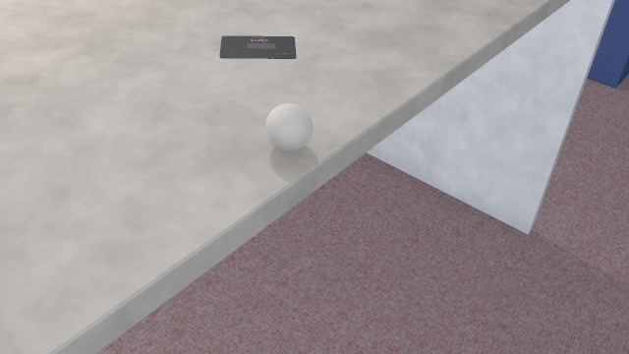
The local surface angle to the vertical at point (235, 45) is 90°.
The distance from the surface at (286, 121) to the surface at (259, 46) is 21.3 centimeters.
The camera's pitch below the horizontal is 39°.
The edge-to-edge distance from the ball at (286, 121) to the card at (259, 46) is 14.7 centimeters.
